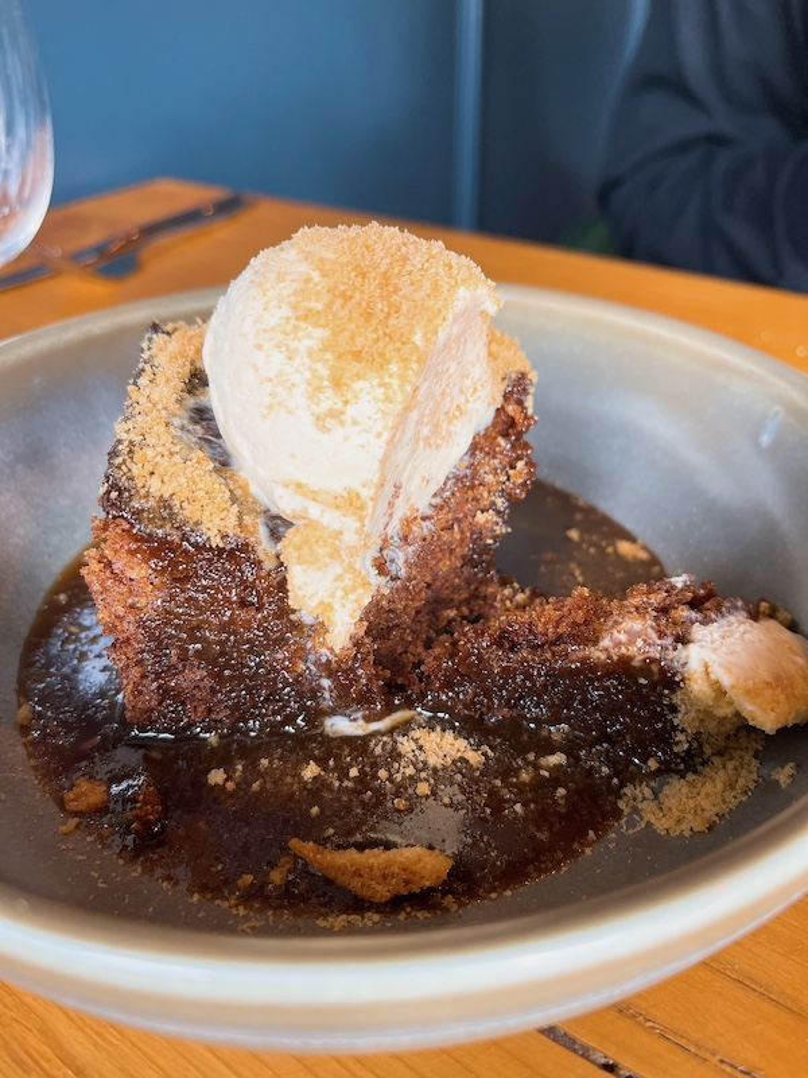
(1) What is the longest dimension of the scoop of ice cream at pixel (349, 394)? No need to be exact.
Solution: 7 centimetres
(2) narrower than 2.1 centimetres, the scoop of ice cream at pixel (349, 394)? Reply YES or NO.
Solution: NO
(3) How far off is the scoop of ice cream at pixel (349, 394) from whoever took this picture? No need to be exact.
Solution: 23 centimetres
